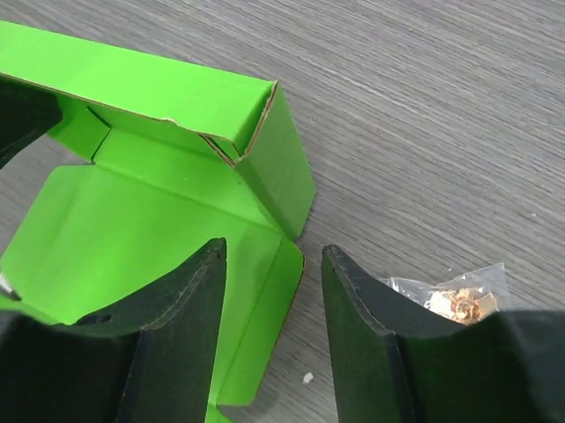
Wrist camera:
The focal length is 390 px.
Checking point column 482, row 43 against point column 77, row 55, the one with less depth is point column 77, row 55.
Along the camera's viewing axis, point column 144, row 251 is 18 centimetres out.
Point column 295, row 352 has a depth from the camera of 18 centimetres.
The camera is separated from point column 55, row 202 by 20 centimetres.
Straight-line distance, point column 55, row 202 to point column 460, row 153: 21 centimetres.
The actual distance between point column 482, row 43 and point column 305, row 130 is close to 11 centimetres.
